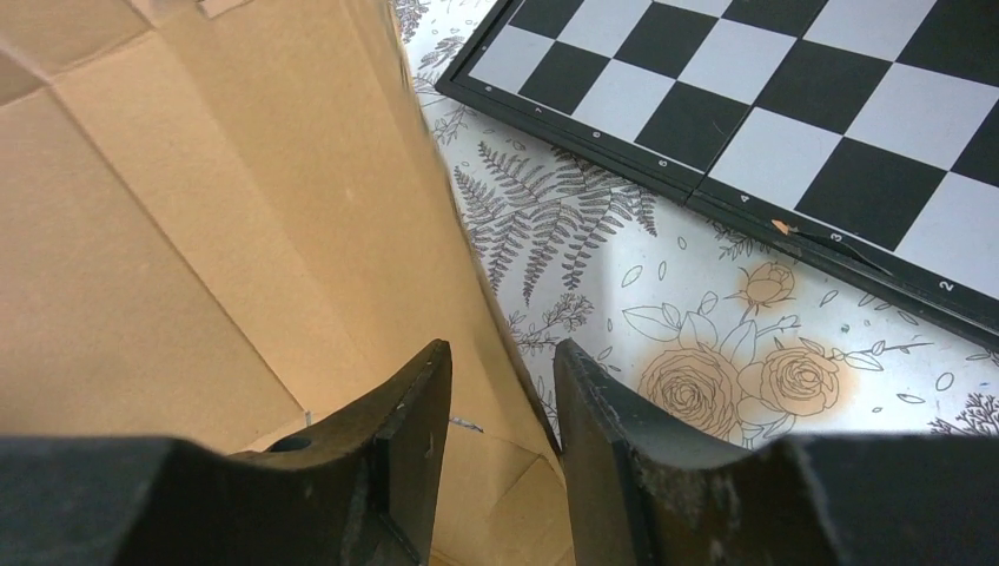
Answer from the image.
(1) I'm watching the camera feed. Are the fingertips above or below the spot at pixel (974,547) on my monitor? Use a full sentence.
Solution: In the camera image, the fingertips are above the spot at pixel (974,547).
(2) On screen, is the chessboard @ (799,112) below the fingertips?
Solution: No.
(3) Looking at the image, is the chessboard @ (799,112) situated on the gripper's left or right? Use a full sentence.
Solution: The lateral correction needed for the chessboard @ (799,112) is to the right.
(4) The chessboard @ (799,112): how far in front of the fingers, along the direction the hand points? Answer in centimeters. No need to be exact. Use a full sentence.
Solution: Only counting the approach direction, the chessboard @ (799,112) is forward of the fingertip plane by 10 centimeters.
